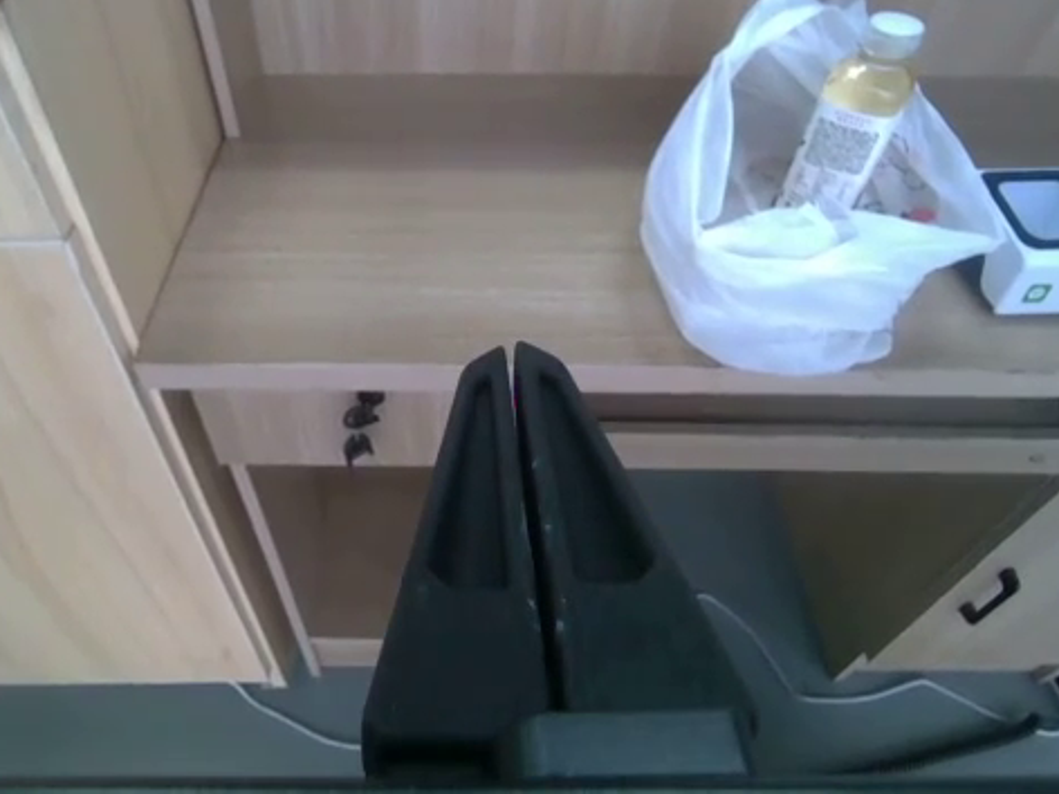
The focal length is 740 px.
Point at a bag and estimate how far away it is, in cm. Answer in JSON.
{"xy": [788, 281], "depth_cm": 44.5}
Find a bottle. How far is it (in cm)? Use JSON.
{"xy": [869, 88], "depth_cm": 50.4}
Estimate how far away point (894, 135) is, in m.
0.547
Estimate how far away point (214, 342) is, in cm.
50.8
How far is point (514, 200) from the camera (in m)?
0.615
